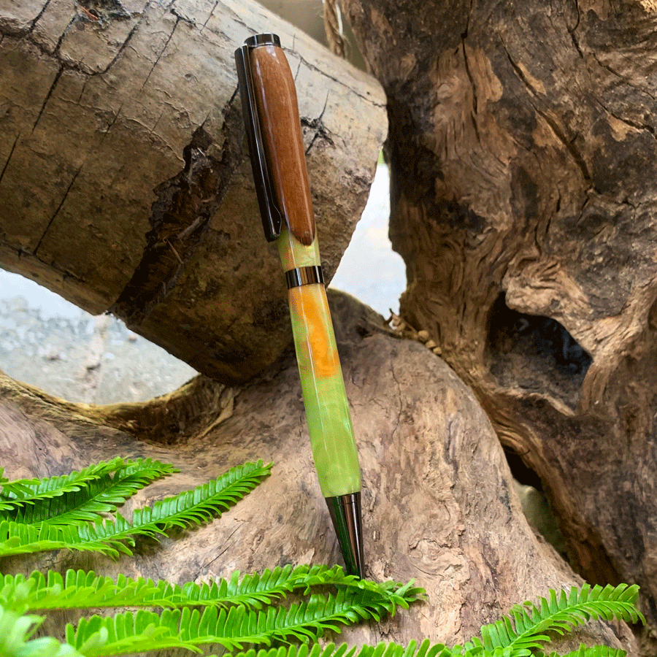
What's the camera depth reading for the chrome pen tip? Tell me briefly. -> Looks like 8.0 in.
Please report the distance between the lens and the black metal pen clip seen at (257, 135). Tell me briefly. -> It's roughly 8.5 in from the lens.
